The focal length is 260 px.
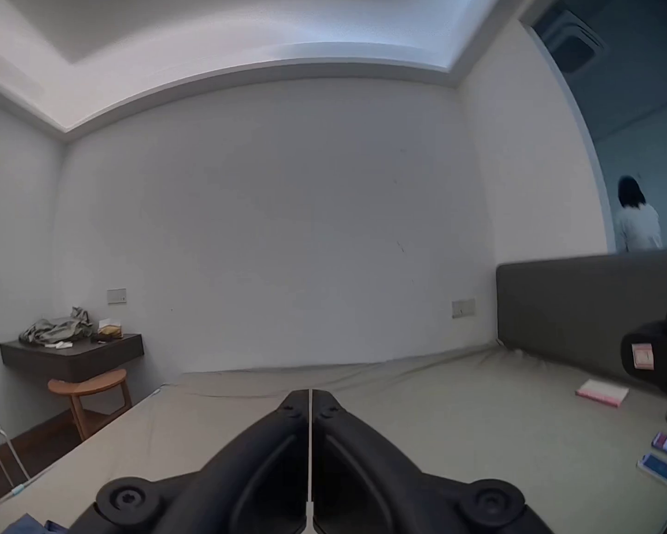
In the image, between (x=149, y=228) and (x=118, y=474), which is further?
(x=149, y=228)

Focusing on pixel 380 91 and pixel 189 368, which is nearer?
pixel 189 368

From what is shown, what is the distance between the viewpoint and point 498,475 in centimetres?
41.3

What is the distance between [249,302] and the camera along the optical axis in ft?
4.579

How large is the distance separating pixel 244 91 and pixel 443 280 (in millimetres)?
1779

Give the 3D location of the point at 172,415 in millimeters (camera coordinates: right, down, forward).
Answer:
(-631, 589, 804)

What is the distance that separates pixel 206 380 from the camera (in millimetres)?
1214

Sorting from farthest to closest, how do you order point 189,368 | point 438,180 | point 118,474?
point 438,180 → point 189,368 → point 118,474

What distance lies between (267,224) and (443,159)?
1.196 meters

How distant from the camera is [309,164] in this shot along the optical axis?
146.7cm

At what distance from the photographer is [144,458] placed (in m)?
0.499

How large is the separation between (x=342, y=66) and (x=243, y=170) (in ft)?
3.155

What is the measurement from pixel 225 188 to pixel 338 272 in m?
0.816

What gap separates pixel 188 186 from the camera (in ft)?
4.585

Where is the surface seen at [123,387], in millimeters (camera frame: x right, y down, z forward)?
(-1082, 621, 976)

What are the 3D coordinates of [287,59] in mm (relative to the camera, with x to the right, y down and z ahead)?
(-267, -1341, 1347)

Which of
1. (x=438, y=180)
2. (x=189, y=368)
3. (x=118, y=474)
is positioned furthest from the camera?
(x=438, y=180)

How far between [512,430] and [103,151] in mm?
2754

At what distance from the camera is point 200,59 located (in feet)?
4.431

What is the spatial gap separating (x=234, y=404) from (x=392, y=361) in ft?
2.870

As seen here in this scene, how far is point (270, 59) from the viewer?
139.2 centimetres

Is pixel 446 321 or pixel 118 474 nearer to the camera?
pixel 118 474

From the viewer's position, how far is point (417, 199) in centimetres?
151.5
